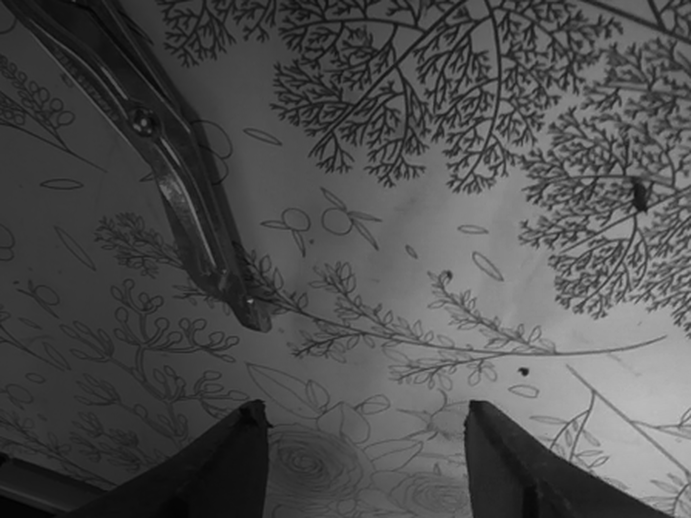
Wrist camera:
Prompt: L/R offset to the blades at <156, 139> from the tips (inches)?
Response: 1.7 in to the left

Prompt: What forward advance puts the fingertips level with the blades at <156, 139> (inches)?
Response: about 1.4 in

